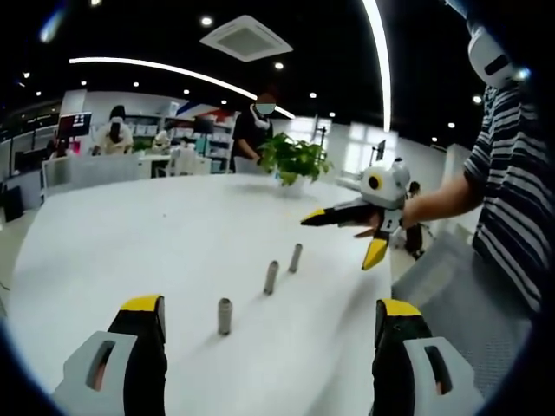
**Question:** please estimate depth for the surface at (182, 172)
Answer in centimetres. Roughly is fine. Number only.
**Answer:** 260

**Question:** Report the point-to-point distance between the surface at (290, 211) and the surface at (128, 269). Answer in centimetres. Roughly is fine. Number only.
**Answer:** 58

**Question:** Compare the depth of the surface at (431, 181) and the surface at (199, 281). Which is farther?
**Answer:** surface at (431, 181)

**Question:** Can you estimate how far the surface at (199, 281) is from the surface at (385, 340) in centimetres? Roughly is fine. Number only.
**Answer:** 27

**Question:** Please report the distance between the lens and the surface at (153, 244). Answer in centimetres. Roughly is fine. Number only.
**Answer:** 32

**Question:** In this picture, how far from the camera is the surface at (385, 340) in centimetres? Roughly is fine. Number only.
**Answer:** 6

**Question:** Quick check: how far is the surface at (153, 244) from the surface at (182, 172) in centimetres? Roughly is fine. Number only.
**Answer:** 268

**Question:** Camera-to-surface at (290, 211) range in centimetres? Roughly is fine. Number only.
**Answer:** 71

